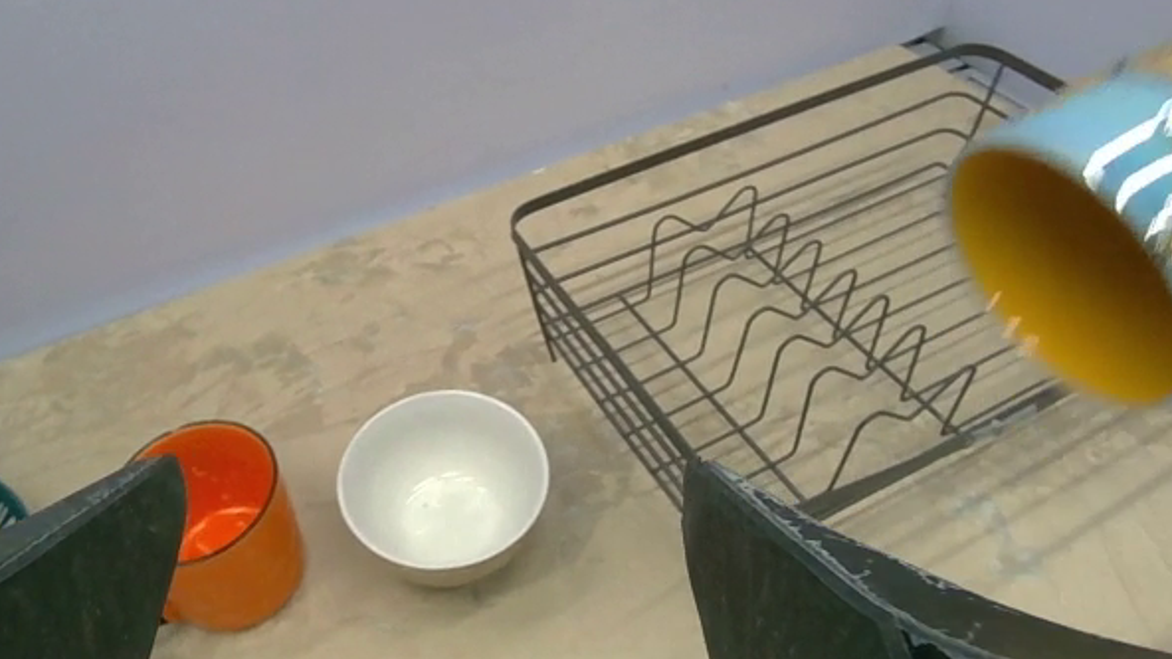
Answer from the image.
**Work out how far the white bowl is from the camera's viewpoint.
(A) 514mm
(B) 302mm**
A

**Work out how far the dish rack is from the camera's viewpoint.
(A) 595mm
(B) 201mm
(C) 346mm
(D) 1023mm**
A

**Could you tell me the width of the white bowl?
(A) 110mm
(B) 220mm**
A

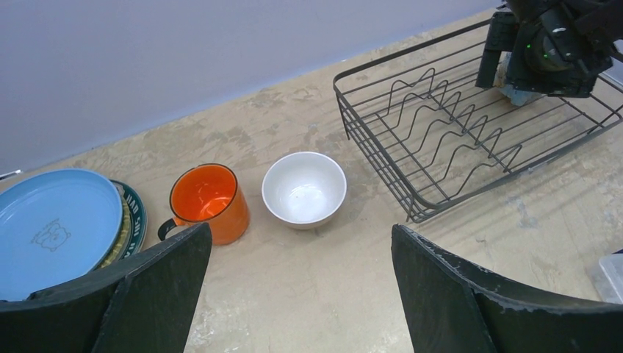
**Work out how far the mug is from the camera's viewpoint.
(A) 902mm
(B) 466mm**
B

**Work out how far the white bowl is from the camera's viewpoint.
(A) 482mm
(B) 1892mm
(C) 955mm
(D) 243mm**
A

